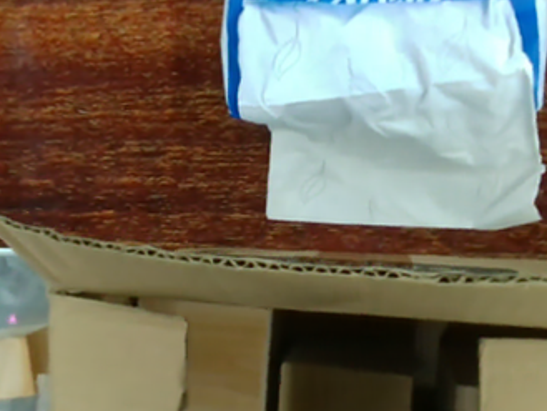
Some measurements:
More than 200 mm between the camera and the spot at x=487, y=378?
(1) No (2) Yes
2
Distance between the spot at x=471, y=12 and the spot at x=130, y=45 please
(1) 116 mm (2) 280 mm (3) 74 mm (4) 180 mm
4
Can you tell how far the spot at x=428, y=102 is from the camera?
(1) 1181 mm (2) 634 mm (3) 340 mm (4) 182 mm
3
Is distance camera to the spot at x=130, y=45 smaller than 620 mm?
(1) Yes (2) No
1
